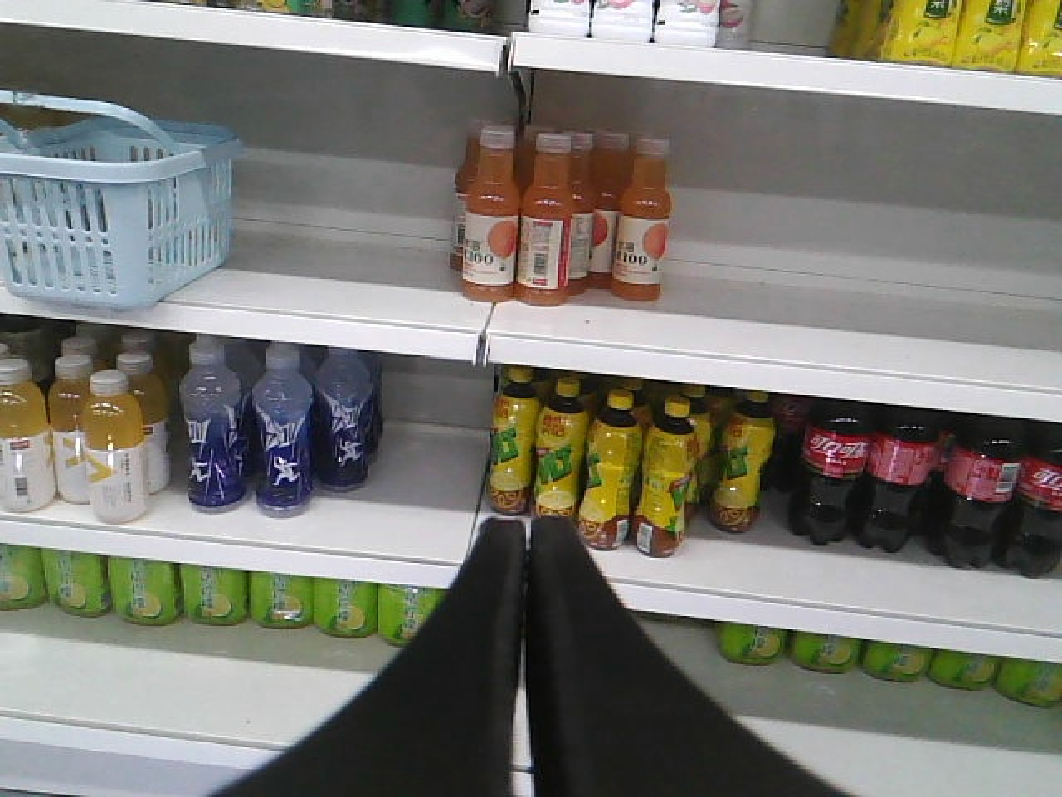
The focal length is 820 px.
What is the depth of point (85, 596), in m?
1.21
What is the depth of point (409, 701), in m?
0.07
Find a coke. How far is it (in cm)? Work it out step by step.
Position in the image: (835, 452)
Opposite edges: (804, 466), (857, 478)
Span in pixels = √((857 − 804)² + (478 − 466)²) = 54 px
Physical span ≈ 6.8 cm
Distance = focal length × physical span / span in pixels = 820 × 6.8 / 54 = 103.3 cm
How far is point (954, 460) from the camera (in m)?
1.05
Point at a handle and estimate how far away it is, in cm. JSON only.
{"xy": [50, 100], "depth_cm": 76.8}
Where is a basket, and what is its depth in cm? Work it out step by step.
Position in the image: (116, 200)
Opposite edges: (99, 305), (122, 108)
Span in pixels = √((122 − 99)² + (305 − 108)²) = 198 px
Physical span ≈ 19.9 cm
Distance = focal length × physical span / span in pixels = 820 × 19.9 / 198 = 82.4 cm
